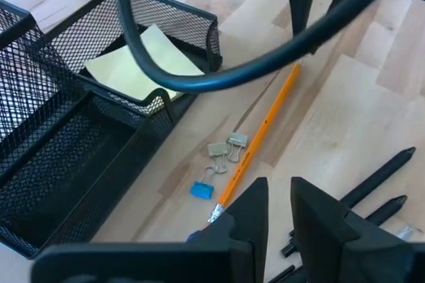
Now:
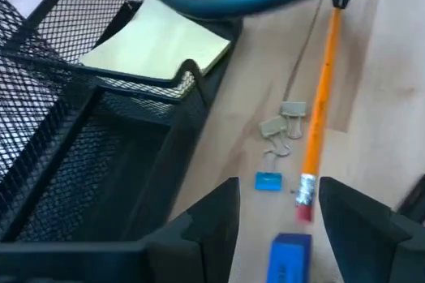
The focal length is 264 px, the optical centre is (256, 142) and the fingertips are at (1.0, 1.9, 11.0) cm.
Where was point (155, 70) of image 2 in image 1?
[136, 88]
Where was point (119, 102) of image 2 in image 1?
[104, 105]
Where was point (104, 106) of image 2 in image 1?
[92, 106]
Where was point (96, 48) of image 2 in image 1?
[97, 59]
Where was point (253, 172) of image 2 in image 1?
[192, 180]
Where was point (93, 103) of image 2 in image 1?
[84, 102]
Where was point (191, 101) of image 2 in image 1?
[157, 118]
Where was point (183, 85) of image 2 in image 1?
[151, 105]
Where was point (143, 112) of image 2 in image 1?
[122, 116]
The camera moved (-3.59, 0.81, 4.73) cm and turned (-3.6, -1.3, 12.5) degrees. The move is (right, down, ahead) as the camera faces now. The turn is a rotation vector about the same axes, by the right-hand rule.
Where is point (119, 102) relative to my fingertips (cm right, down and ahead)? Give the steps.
Same point in image 1: (104, 105)
Lens distortion: small
With the camera's turn undone = (104, 105) rotated by (3.6, 1.3, -12.5) degrees = (105, 122)
Parallax in y = 122 - 102 = 20 px
Pixels from centre = 122 - 142 = -20 px
Depth = (focal length * move down - pixels from centre * move ahead) / parallax = (264 * 0.81 - (-20) * 4.73) / 20 = (213.84 - (-94.6)) / 20 = 308.44 / 20 = 15.4 cm
Right of the camera = (x - centre x) * depth / focal length = (119 - 256) * 15.4 / 264 = -8.0 cm
Down from the camera = (y - centre y) * depth / focal length = (102 - 142) * 15.4 / 264 = -2.3 cm
Offset = (right, down, depth) - fingertips = (-8.0, -2.3, 15.4) - (1.0, 1.9, 11.0) = (-9.0, -4.2, 4.4) cm
Between the fingers? no
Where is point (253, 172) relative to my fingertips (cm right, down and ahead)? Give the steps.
Same point in image 1: (192, 180)
Lens distortion: small
With the camera's turn undone = (192, 180) rotated by (3.6, 1.3, -12.5) degrees = (207, 175)
Parallax in x = 207 - 253 = -46 px
Pixels from centre = 207 - 256 = -49 px
Depth = (focal length * move right - pixels from centre * move ahead) / parallax = (264 * (-3.59) - (-49) * 4.73) / (-46) = (-947.76 - (-231.77)) / (-46) = -715.99 / (-46) = 15.6 cm
Right of the camera = (x - centre x) * depth / focal length = (253 - 256) * 15.6 / 264 = -0.2 cm
Down from the camera = (y - centre y) * depth / focal length = (172 - 142) * 15.6 / 264 = 1.8 cm
Offset = (right, down, depth) - fingertips = (-0.2, 1.8, 15.6) - (1.0, 1.9, 11.0) = (-1.2, -0.1, 4.6) cm
Between the fingers? no
